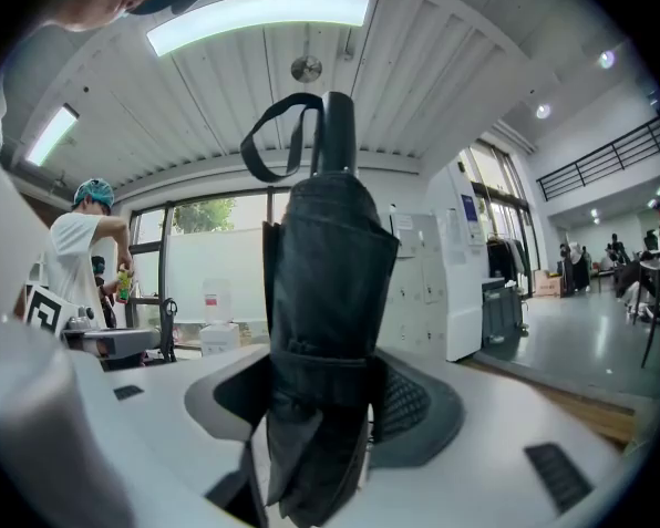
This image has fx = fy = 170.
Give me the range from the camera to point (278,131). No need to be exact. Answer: Depth: 151cm.
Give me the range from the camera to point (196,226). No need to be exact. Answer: Depth: 199cm.
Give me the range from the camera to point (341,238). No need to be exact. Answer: Depth: 7cm.
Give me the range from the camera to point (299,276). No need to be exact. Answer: Depth: 6cm.
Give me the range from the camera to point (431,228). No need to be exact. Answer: Depth: 158cm.
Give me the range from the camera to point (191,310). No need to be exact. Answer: Depth: 185cm.
